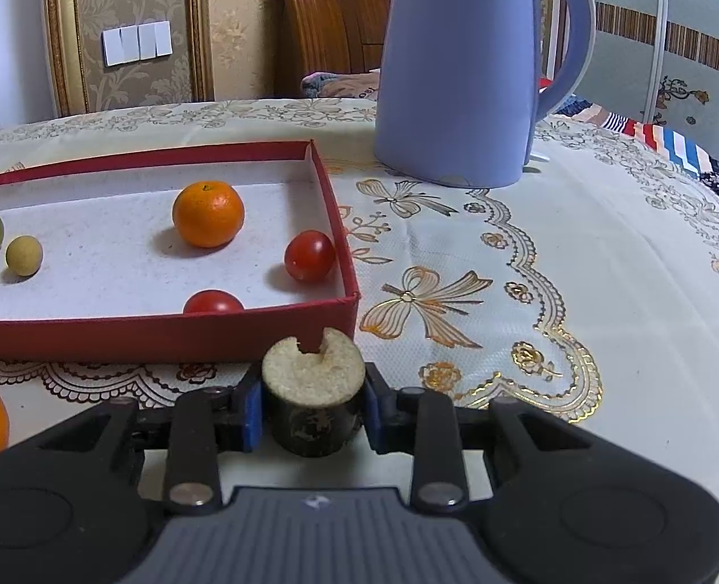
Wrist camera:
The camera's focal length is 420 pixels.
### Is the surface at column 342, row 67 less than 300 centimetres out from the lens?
Yes

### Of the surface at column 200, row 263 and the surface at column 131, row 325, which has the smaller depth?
The surface at column 131, row 325 is closer to the camera.

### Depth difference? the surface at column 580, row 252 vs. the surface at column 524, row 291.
Just about 4.0 centimetres.

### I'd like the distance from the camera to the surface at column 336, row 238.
Its depth is about 21.6 centimetres.

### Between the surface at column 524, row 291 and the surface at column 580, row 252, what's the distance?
Estimated: 7.9 centimetres.

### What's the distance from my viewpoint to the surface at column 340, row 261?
I'd say 20.3 centimetres.

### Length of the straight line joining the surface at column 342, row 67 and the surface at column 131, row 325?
approx 121.1 centimetres

